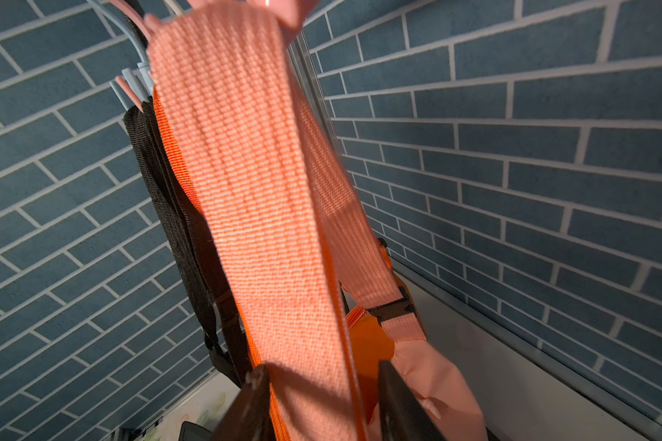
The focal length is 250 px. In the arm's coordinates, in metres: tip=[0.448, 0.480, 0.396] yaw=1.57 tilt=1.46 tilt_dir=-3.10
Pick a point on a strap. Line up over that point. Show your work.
Strap: pixel (257, 192)
Where the gripper would land: (318, 371)
Error right in the picture ≈ 0.006 m (measured in the arm's xy plane; from this camera angle, the point appears left of the landing spot)
Error up in the picture ≈ 0.009 m
Picture right, in the arm's axes = (cos(yaw), sin(yaw)) = (cos(1.57), sin(1.57)) = (0.001, 1.000)
Picture up, in the arm's axes = (-sin(yaw), cos(yaw)) = (-1.000, 0.001)
Move = error right × picture right + error up × picture up = 0.006 × (0.001, 1.000) + 0.009 × (-1.000, 0.001) = (-0.009, 0.006) m
Target = tip + move = (0.448, 0.480) + (-0.009, 0.006) = (0.439, 0.486) m
Distance to move = √((-0.009)² + 0.006²) = 0.011 m
Lined up before moving (within 0.02 m)? 0.011 < 0.02, so yes
